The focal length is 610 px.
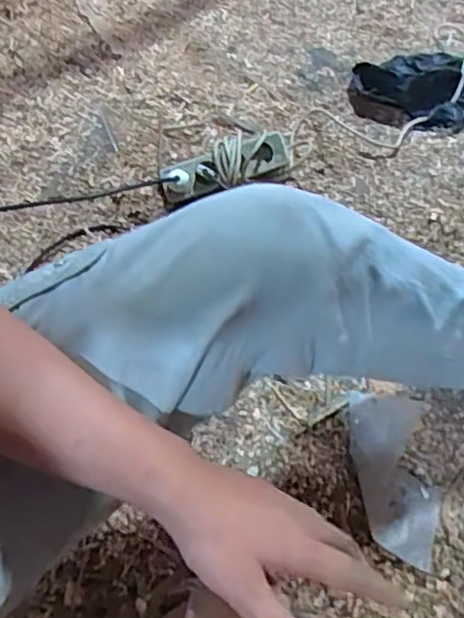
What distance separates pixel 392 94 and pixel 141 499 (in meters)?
0.851

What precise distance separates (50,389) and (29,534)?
0.112 m

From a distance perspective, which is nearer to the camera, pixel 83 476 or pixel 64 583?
pixel 83 476

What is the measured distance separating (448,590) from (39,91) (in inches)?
36.98

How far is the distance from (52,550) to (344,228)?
33.2cm

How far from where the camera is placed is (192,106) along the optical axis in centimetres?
104.3

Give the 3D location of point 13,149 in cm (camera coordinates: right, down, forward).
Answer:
(-35.7, -26.2, 98.8)

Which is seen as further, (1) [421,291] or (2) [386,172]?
(2) [386,172]

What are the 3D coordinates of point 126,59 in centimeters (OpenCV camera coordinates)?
(-19.6, -46.5, 109.6)

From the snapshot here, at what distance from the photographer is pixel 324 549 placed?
43.0cm

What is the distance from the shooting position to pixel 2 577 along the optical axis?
1.466ft

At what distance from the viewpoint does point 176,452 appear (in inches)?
16.85

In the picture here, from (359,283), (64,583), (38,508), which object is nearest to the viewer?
(38,508)

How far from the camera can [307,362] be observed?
21.74 inches

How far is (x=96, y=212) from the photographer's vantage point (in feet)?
3.114

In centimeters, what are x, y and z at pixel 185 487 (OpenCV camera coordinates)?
(-3.0, 11.4, 41.3)

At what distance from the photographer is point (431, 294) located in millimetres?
602

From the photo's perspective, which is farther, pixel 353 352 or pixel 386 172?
pixel 386 172

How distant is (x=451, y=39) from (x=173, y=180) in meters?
0.707

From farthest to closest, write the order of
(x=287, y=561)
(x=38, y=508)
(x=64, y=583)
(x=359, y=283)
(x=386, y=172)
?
1. (x=386, y=172)
2. (x=64, y=583)
3. (x=359, y=283)
4. (x=38, y=508)
5. (x=287, y=561)

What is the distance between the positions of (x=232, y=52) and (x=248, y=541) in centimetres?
94.8

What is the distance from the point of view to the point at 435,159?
1016mm

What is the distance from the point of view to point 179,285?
0.459 m
